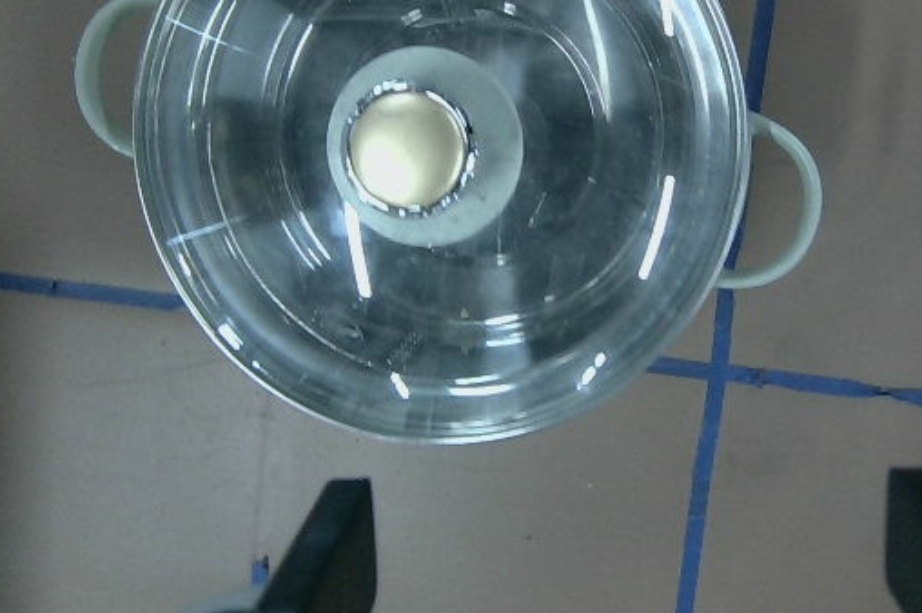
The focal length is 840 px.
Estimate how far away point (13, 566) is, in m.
0.501
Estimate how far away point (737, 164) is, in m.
0.330
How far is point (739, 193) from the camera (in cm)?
33.0
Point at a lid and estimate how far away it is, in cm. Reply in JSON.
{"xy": [443, 149], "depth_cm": 27.3}
